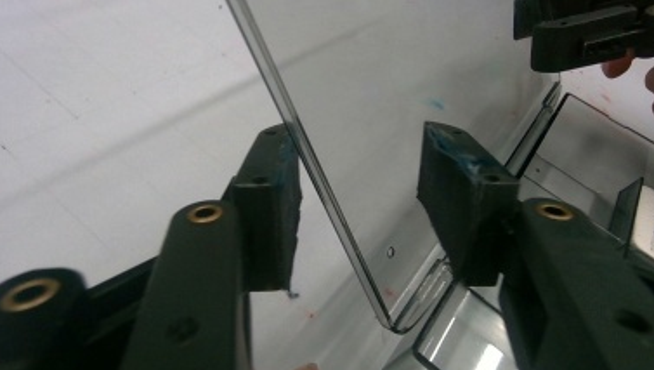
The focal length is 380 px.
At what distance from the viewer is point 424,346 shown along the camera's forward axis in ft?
0.344

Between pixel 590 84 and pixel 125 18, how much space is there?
35.8 centimetres

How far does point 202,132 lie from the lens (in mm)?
193

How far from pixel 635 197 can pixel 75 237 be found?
0.266 m

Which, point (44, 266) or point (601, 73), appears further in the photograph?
point (601, 73)

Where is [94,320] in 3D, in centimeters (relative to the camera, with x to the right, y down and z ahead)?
(-4.0, 2.3, 6.5)

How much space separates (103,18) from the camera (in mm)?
232

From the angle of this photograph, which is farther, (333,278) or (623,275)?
(333,278)

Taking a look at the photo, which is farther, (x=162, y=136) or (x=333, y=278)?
(x=162, y=136)

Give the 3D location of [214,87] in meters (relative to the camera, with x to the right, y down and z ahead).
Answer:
(-0.064, -0.055, 0.215)

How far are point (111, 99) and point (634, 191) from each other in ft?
0.925

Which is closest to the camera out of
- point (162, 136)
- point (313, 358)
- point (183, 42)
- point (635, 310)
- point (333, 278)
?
point (635, 310)

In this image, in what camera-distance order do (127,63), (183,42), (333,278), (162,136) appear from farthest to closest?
(183,42) > (127,63) > (162,136) > (333,278)

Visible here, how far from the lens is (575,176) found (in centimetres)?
23.1

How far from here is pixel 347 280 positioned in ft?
0.526

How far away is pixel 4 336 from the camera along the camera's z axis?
0.052 m

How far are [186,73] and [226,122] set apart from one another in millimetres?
44

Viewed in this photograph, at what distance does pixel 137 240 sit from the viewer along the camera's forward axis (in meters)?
0.153

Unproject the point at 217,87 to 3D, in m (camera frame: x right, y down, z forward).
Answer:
(-0.062, -0.055, 0.215)

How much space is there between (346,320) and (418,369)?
0.048m

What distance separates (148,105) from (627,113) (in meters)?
0.349

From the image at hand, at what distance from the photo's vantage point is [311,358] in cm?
13.9

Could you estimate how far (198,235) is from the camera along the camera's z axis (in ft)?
0.239
